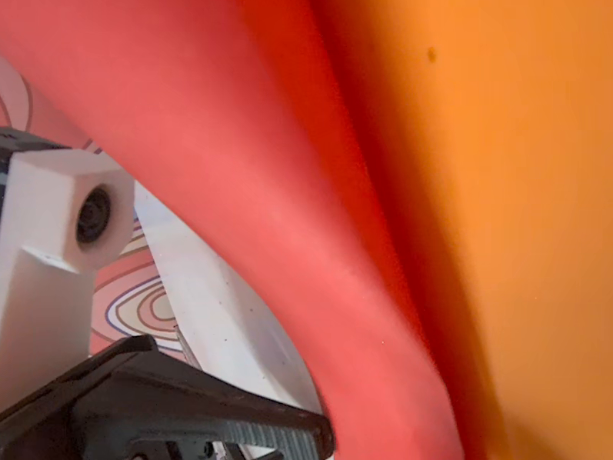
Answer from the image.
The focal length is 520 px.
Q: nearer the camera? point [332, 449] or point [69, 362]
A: point [332, 449]
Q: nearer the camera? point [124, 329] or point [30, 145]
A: point [30, 145]
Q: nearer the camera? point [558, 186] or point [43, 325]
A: point [558, 186]
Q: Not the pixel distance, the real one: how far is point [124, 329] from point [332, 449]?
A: 23.2 inches
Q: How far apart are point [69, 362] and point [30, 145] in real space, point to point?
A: 3.0 inches
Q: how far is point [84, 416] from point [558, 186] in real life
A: 7.1 inches
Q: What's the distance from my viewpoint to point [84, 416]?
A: 7.5 inches
